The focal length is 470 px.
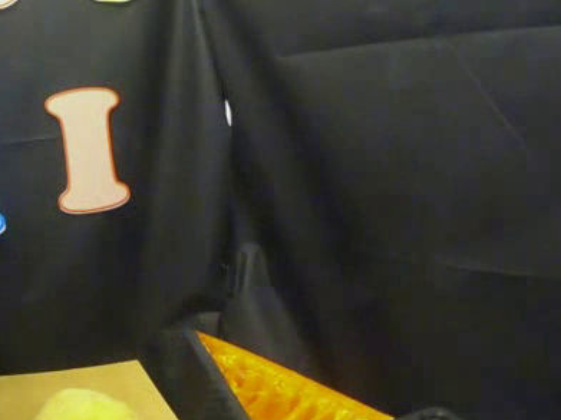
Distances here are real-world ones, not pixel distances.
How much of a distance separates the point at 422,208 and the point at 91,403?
53.4cm

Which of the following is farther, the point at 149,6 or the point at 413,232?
the point at 149,6

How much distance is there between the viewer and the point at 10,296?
778 millimetres

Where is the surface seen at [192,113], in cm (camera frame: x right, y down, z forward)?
(-17.3, -22.0, 90.2)

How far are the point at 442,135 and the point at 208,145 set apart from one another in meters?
0.480

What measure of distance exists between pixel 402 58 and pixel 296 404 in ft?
2.036

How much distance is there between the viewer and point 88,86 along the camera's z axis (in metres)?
0.813

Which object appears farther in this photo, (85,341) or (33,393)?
(85,341)

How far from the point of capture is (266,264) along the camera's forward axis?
0.902 meters

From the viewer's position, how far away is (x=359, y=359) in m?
0.740

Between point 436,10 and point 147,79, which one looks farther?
point 147,79

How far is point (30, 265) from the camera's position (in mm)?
793

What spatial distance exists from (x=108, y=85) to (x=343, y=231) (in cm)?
55.2

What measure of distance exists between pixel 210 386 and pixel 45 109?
2.690ft

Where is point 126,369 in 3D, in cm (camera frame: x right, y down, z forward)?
(-25.3, 34.1, 78.0)

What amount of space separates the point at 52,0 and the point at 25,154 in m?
0.370

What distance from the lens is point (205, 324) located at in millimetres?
938

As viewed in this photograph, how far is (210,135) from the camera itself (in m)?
0.904

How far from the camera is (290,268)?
0.835 m

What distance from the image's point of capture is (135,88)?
868 millimetres

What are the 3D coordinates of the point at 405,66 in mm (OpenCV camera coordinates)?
(198, -216, 631)
